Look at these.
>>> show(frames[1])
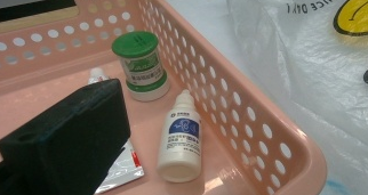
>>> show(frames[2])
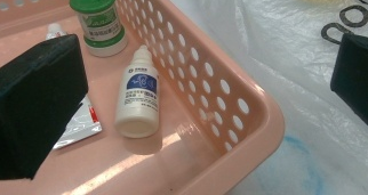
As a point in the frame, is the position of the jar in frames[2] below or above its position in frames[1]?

above

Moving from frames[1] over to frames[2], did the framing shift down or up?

down

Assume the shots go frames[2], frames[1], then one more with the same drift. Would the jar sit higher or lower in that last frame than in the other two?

lower

